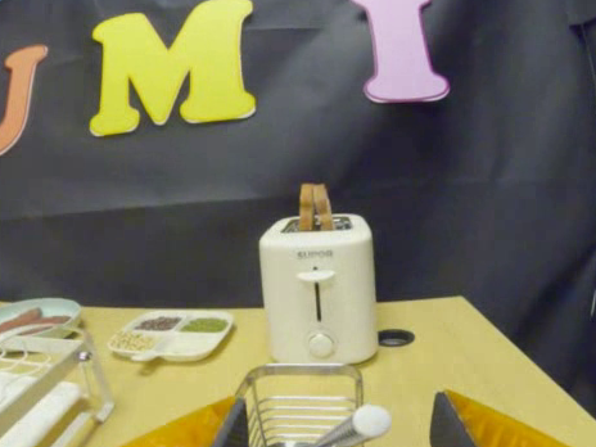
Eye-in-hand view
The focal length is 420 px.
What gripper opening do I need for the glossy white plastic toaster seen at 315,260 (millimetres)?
Close to 118 millimetres.
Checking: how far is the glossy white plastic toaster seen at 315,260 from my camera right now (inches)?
The depth is 16.3 inches.
